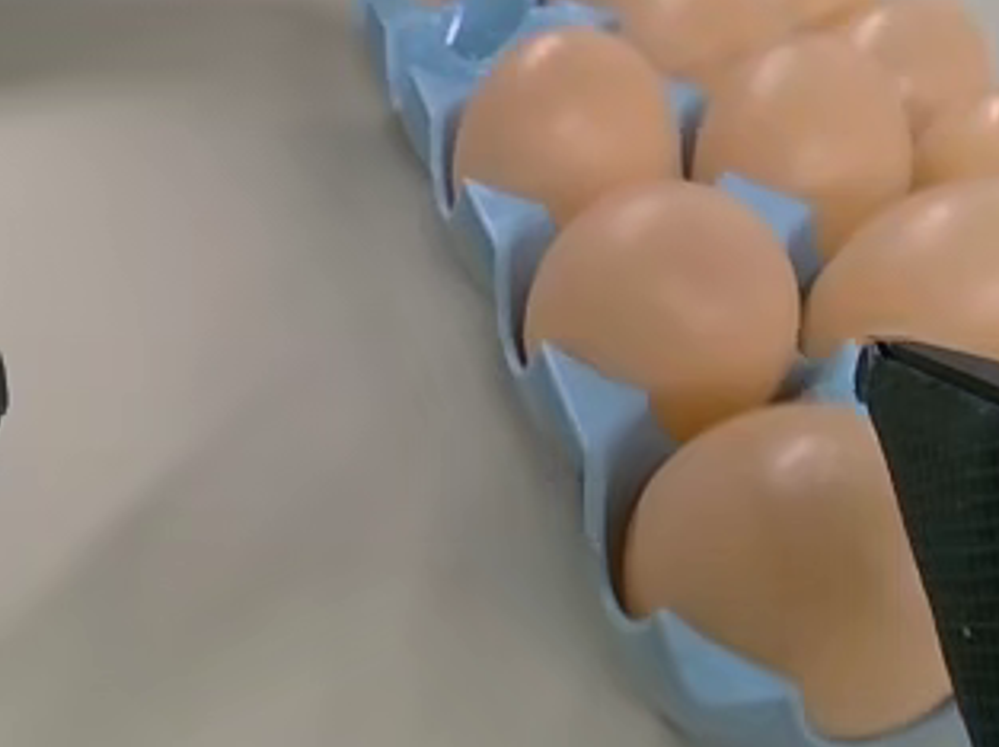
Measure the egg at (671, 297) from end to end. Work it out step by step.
Real size ~ 3.8 cm
Opposite edges: (562, 231), (788, 369)
Size in the image = sqrt((788 - 562)**2 + (369 - 231)**2) = 265 px
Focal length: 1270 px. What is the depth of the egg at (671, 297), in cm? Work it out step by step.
Depth = focal length * real size / size in the image = 1270 * 3.8 / 265 = 18.2 cm
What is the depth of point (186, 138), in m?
0.29
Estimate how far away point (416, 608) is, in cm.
17.7
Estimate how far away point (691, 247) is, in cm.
17.9
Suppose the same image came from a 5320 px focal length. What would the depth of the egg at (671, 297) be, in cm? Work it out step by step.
Depth = focal length * real size / size in the image = 5320 * 3.8 / 265 = 76.3 cm
